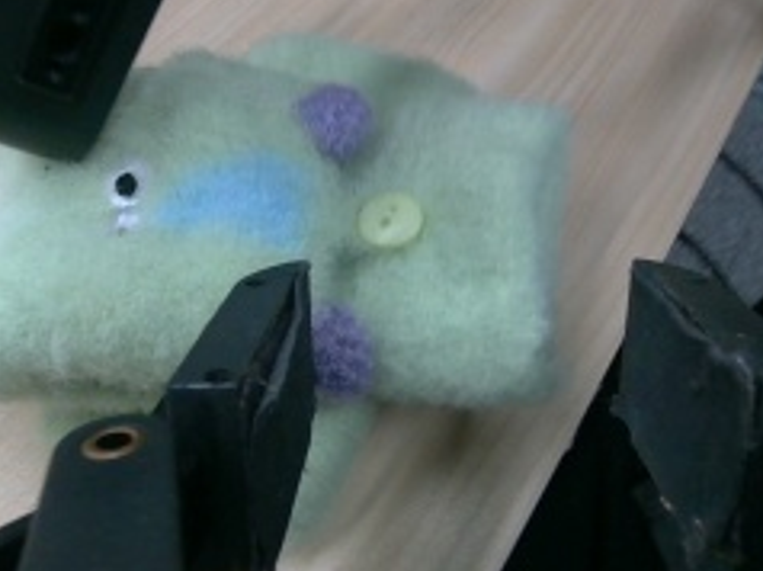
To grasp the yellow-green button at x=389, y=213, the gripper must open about 1 cm.
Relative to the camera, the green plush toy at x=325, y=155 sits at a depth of 13 cm.
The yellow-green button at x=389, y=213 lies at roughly 13 cm from the camera.
